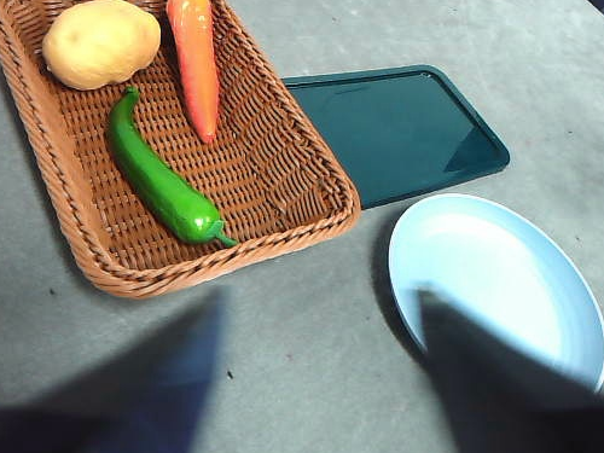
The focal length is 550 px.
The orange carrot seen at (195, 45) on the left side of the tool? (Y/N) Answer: Y
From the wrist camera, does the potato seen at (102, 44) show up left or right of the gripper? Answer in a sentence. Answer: With the gripper as reference, the potato seen at (102, 44) sits to the left.
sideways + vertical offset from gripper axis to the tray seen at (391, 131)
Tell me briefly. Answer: Go 7.2cm right and 6.9cm down.
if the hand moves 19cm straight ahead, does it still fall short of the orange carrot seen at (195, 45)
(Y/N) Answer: Y
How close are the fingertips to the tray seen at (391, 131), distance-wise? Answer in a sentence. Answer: Right now, the tray seen at (391, 131) is 44.8cm from the gripper tips.
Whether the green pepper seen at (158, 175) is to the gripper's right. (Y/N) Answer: N
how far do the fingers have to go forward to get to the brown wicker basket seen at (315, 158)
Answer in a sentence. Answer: The forward distance from the fingertips along the gripper's pointing direction to the brown wicker basket seen at (315, 158) is 28.7cm.
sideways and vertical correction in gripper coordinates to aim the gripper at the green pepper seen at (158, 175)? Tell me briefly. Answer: Shift 11.4cm left and 5.2cm down.
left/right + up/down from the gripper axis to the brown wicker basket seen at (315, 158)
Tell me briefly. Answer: It's 0.5cm left and 5.3cm down in the gripper's frame.
